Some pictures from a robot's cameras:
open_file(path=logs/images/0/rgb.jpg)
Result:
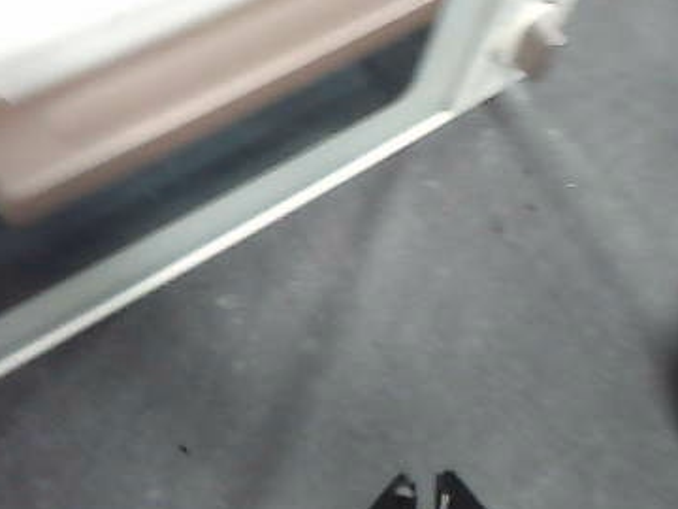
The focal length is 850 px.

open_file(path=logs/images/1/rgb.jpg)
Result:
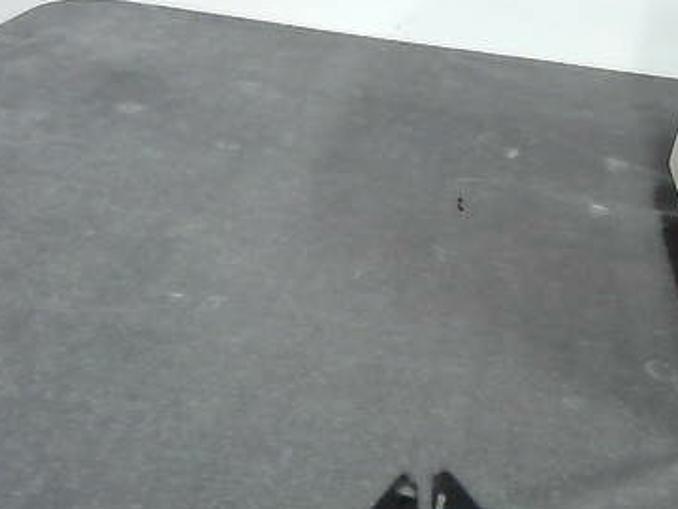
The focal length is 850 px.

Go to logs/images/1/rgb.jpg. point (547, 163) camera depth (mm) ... 521
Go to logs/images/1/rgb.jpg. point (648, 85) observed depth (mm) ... 661
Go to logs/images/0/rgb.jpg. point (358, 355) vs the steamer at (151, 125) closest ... steamer at (151, 125)
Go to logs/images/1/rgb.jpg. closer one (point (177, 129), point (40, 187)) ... point (40, 187)
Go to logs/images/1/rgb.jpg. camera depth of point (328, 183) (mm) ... 476
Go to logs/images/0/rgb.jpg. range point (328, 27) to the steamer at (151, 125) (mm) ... 56
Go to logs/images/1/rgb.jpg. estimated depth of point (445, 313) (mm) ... 373
